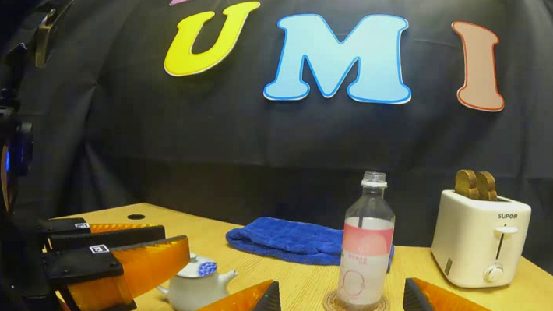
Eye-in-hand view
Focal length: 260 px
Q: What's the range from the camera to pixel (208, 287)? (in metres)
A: The camera is 0.223 m from pixel (208, 287).
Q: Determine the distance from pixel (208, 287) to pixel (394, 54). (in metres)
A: Around 0.655 m.
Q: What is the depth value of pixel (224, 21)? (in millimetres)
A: Close to 700 mm.
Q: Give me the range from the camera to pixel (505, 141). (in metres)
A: Roughly 0.411 m from the viewpoint.
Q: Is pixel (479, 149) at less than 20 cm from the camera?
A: nope
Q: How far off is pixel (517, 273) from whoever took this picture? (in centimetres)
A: 22.8 cm or so.
